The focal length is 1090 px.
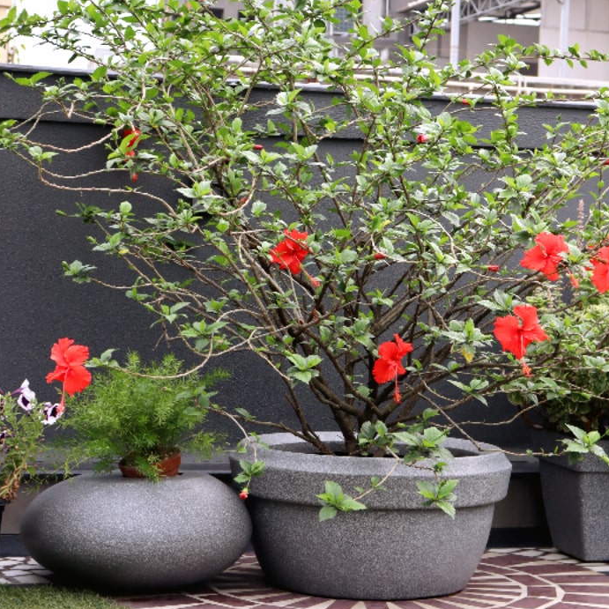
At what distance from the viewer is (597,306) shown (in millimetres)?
4692

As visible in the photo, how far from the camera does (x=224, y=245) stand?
12.4 feet

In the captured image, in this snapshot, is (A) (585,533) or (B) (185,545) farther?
(A) (585,533)

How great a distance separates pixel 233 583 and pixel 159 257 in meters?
1.27

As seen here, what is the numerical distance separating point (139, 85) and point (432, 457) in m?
1.76

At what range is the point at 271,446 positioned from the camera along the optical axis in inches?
175

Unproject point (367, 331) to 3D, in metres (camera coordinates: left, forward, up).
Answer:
(-0.23, 3.87, -0.10)

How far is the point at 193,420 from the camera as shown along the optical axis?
398 cm

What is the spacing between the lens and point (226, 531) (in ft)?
12.7

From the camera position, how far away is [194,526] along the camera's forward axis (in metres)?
3.79

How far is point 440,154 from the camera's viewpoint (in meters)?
4.16

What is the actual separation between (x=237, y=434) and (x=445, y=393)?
3.37ft

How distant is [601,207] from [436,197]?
901mm

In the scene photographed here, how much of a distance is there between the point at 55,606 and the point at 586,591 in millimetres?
1938

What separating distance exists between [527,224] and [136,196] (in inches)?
84.3

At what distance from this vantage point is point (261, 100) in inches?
198

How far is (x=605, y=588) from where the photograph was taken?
4151 mm

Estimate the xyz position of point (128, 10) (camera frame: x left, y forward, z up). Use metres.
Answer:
(0.69, 4.24, 1.15)

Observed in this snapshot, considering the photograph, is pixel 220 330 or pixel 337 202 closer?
pixel 337 202

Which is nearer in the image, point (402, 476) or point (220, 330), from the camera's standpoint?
point (402, 476)

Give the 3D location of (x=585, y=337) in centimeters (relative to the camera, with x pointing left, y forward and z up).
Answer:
(-99, 382, -12)
